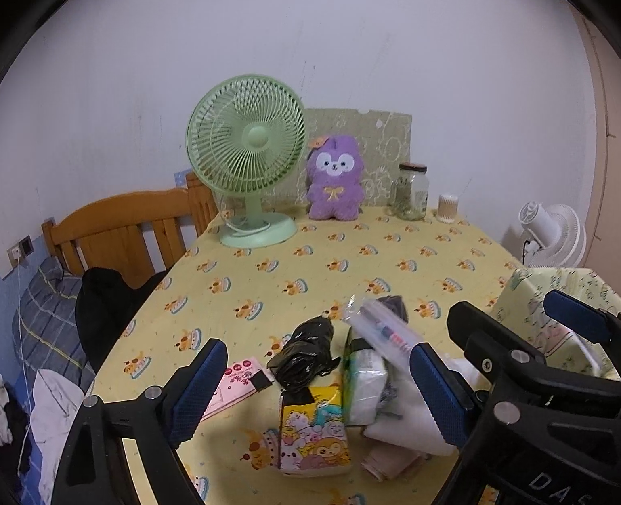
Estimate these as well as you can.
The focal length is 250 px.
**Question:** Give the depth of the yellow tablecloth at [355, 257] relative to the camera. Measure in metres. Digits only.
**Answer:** 0.424

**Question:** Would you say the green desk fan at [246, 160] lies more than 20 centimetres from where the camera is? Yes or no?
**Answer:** yes

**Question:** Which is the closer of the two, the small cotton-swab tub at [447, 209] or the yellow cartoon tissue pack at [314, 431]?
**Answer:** yellow cartoon tissue pack

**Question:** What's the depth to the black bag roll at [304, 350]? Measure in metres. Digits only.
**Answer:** 0.180

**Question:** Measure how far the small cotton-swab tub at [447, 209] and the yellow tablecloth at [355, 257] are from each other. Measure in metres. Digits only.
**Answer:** 0.339

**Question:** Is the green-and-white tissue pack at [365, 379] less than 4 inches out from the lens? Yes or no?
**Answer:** no

